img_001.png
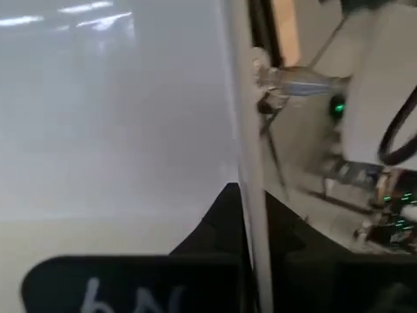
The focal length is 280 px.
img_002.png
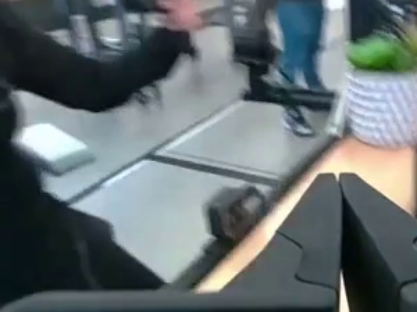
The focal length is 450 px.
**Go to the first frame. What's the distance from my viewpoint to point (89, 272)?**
Approximately 3.5 centimetres

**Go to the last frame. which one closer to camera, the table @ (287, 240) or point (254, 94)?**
The table @ (287, 240)

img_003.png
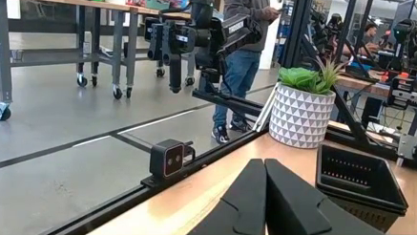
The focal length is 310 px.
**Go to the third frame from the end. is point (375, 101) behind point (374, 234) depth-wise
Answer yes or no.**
No

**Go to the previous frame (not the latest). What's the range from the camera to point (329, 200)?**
Approximately 8.7 centimetres

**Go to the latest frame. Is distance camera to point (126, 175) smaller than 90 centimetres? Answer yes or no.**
No

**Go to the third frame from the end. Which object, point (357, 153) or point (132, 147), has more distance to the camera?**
Point (357, 153)

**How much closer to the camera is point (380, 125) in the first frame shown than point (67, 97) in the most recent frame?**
312.0 centimetres

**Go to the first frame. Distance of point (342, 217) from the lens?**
Approximately 352.2 centimetres

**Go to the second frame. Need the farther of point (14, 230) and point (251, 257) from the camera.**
Point (14, 230)

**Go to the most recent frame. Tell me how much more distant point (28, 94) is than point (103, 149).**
Approximately 97.0 centimetres

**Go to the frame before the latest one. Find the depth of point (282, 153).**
Approximately 265.4 centimetres

